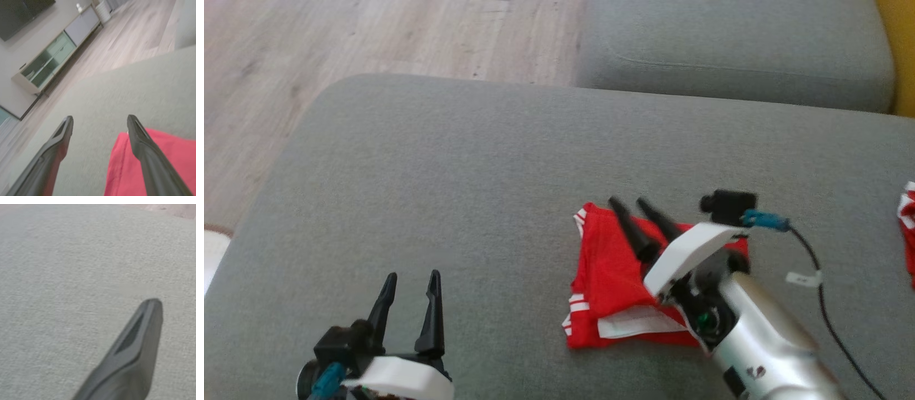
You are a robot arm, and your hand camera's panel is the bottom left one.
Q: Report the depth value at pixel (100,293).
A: Maybe 31.3 cm.
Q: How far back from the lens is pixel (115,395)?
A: 7.3 cm or so.
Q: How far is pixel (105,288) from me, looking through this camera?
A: Its depth is about 31.9 cm.
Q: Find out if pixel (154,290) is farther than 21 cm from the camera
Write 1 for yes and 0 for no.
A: 1
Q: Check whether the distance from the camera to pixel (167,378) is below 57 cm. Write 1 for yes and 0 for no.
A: 1
